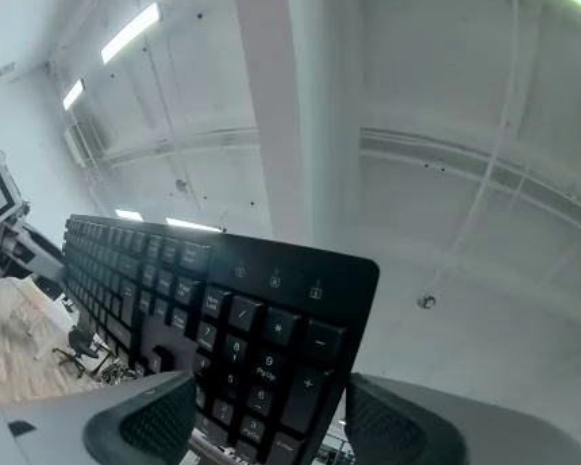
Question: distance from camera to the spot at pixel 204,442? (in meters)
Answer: 0.589 meters

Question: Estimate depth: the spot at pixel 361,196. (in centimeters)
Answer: 220.3 centimeters

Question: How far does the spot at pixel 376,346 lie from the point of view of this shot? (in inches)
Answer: 133.5 inches

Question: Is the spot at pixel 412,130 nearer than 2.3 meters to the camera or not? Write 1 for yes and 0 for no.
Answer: 1

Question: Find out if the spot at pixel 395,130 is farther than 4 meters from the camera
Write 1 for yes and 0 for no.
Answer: 0

